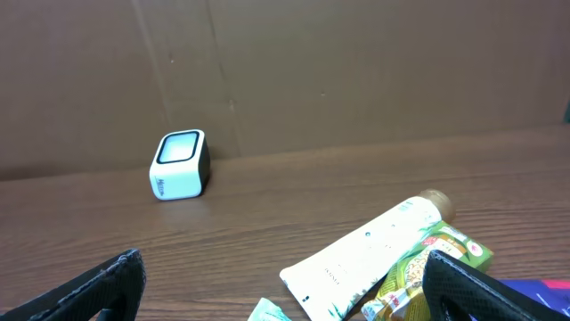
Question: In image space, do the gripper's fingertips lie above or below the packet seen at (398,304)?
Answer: The gripper's fingertips appear above the packet seen at (398,304) in the picture.

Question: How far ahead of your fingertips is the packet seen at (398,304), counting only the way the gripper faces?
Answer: About 3.5 in.

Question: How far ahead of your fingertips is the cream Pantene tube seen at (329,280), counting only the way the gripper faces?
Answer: About 5.5 in.

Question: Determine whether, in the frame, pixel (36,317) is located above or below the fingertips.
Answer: In the frame, pixel (36,317) is below the fingertips.

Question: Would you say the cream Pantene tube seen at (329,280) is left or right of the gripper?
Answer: Going by the photo, right.

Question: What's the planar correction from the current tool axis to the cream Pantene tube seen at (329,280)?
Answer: Shift 1.8 in to the right and 6.2 in down.

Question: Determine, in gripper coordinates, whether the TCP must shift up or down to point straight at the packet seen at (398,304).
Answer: In gripper coordinates, the vertical direction toward the packet seen at (398,304) is down.

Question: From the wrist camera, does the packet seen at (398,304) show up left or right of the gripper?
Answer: Right, no doubt.

